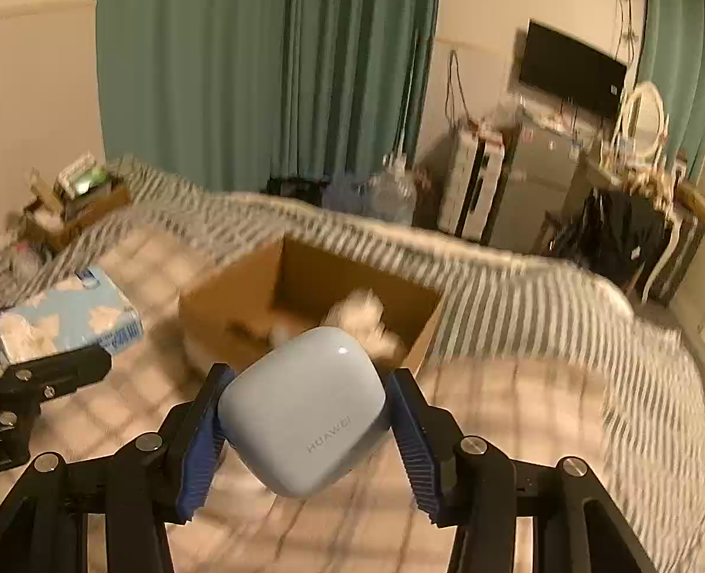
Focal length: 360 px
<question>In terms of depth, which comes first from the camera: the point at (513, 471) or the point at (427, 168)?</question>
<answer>The point at (513, 471)</answer>
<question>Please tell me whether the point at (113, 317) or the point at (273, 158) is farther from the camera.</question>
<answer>The point at (273, 158)</answer>
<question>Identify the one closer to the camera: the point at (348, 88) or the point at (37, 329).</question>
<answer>The point at (37, 329)</answer>
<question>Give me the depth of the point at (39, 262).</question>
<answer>Approx. 49.0 centimeters</answer>
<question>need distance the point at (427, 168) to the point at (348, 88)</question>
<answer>Approx. 74.7 centimeters</answer>
